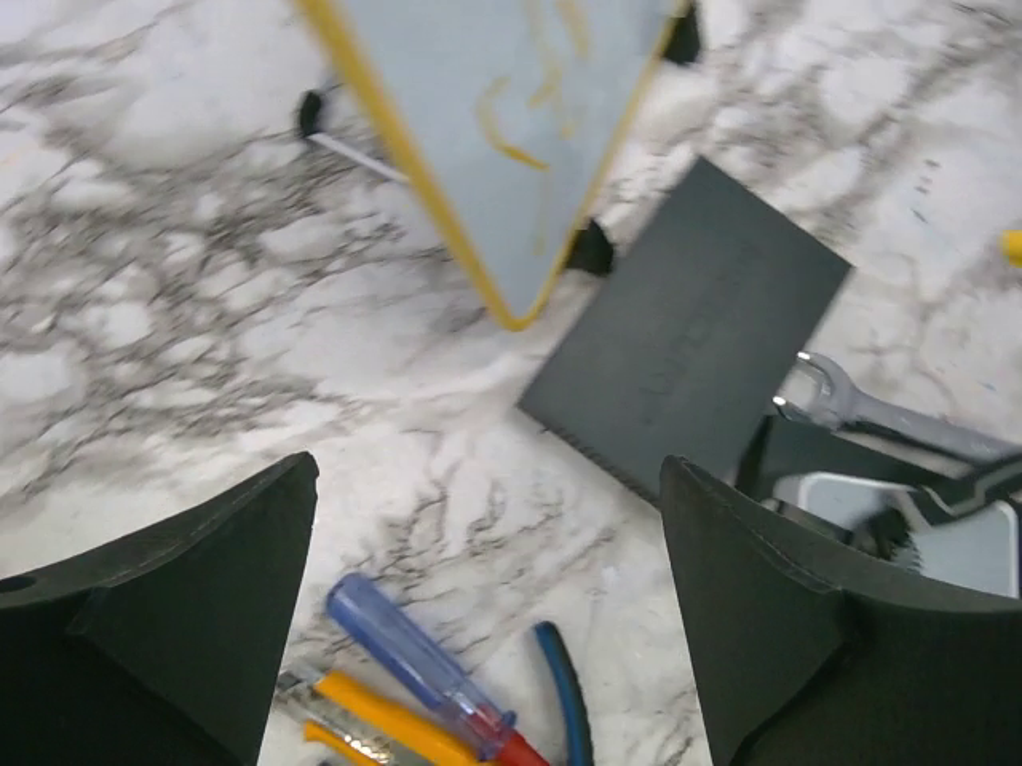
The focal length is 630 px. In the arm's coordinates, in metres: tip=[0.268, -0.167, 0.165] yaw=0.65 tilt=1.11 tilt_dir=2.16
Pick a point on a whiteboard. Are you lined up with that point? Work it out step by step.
Whiteboard: at (502, 102)
Going straight down, the gripper lands at: (461, 505)
Error right in the picture ≈ 0.006 m
Error up in the picture ≈ 0.126 m
Picture right, in the arm's axes = (cos(yaw), sin(yaw)) = (cos(0.65), sin(0.65)) = (0.796, 0.605)
Picture up, in the arm's axes = (-sin(yaw), cos(yaw)) = (-0.605, 0.796)
Move = error right × picture right + error up × picture up = 0.006 × (0.796, 0.605) + 0.126 × (-0.605, 0.796) = (-0.071, 0.104) m
Target = tip + move = (0.268, -0.167) + (-0.071, 0.104) = (0.197, -0.063) m
Length of the move = √((-0.071)² + 0.104²) = 0.126 m
Lined up (within 0.02 m)? 0.126 ≥ 0.02, so no
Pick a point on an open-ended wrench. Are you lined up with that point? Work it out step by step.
Open-ended wrench: at (839, 407)
Going straight down, the gripper lands at: (461, 505)
Error right in the picture ≈ 0.191 m
Error up in the picture ≈ 0.050 m
Picture right, in the arm's axes = (cos(yaw), sin(yaw)) = (cos(0.65), sin(0.65)) = (0.796, 0.605)
Picture up, in the arm's axes = (-sin(yaw), cos(yaw)) = (-0.605, 0.796)
Move = error right × picture right + error up × picture up = 0.191 × (0.796, 0.605) + 0.050 × (-0.605, 0.796) = (0.122, 0.155) m
Target = tip + move = (0.268, -0.167) + (0.122, 0.155) = (0.390, -0.012) m
Length of the move = √(0.122² + 0.155²) = 0.197 m
Lined up (within 0.02 m)? 0.197 ≥ 0.02, so no
